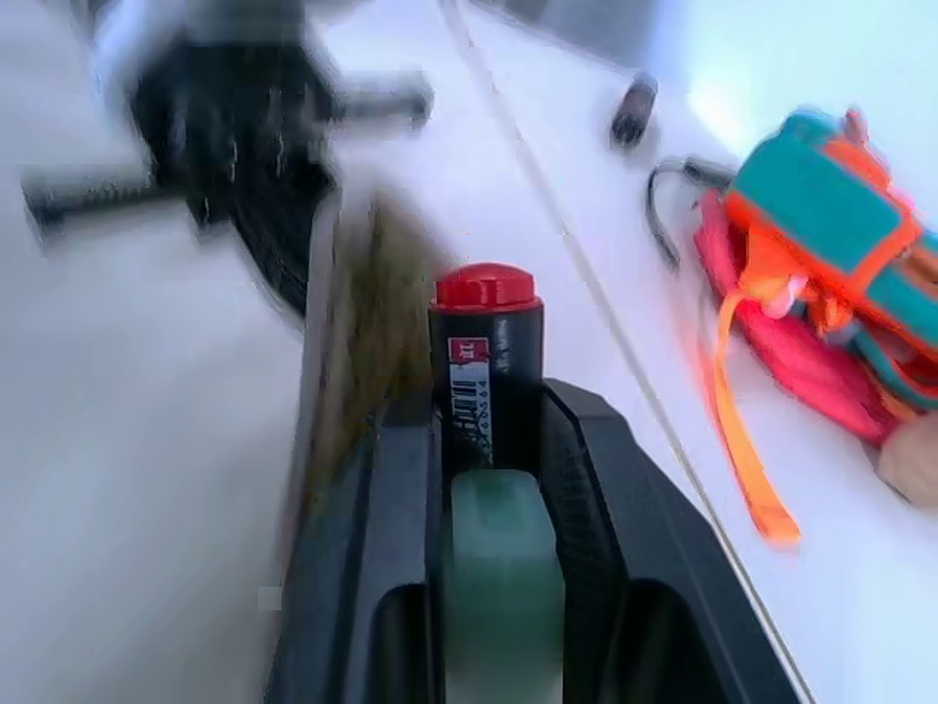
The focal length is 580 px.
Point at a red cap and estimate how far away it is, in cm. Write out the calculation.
Location: (477, 286)
Edges: (436, 290), (534, 285)
Span in pixels = √((534 - 436)² + (290 - 285)²) = 98 px
Physical span ≈ 1.6 cm
Distance = focal length · physical span / span in pixels = 580 · 1.6 / 98 = 9.5 cm
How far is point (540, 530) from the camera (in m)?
0.077
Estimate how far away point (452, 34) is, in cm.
57.2
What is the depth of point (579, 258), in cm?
40.5
